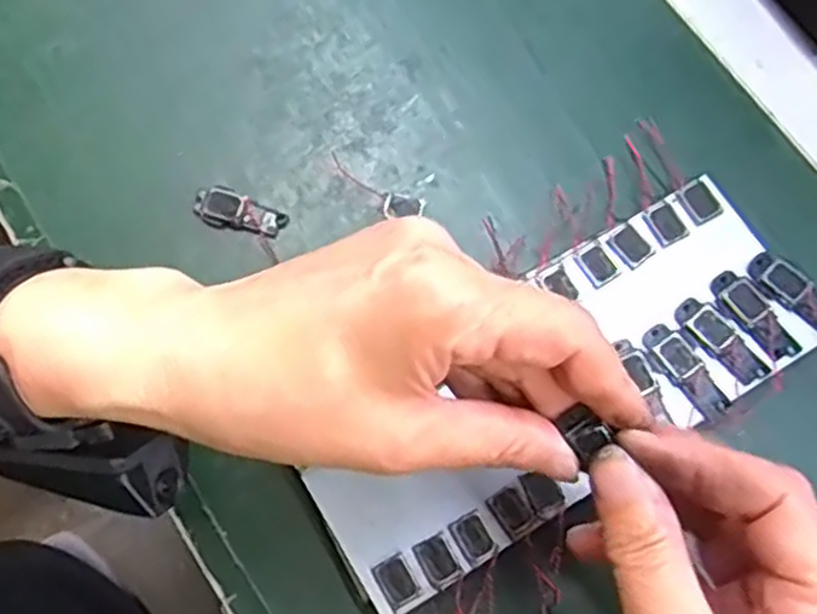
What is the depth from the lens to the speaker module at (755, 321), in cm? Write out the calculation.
Edges: (719, 275), (795, 355)
True size parallel to the image plane ≈ 4.3 cm
Size in pixels = √((795 − 719)² + (355 − 275)²) = 110 px
Focal length ≈ 810 px
Depth = focal length × true size ÷ size in pixels = 810 × 4.3 ÷ 110 = 31.7 cm
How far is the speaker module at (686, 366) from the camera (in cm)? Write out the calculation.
Edges: (650, 328), (723, 413)
True size parallel to the image plane ≈ 4.3 cm
Size in pixels = √((723 − 650)² + (413 − 328)²) = 112 px
Depth = focal length × true size ÷ size in pixels = 810 × 4.3 ÷ 112 = 31.1 cm
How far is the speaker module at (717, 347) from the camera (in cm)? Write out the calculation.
Edges: (682, 303), (762, 378)
True size parallel to the image plane ≈ 4.2 cm
Size in pixels = √((762 − 682)² + (378 − 303)²) = 110 px
Depth = focal length × true size ÷ size in pixels = 810 × 4.2 ÷ 110 = 30.9 cm
